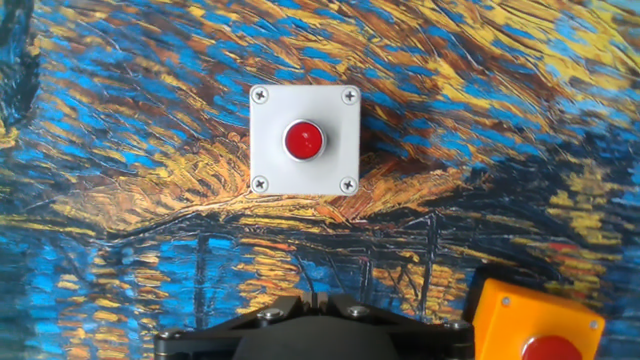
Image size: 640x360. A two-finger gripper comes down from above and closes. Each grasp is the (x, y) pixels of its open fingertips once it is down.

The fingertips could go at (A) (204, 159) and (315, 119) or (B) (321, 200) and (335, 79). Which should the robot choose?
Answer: B

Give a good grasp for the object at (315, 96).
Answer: [[246, 140], [368, 141]]

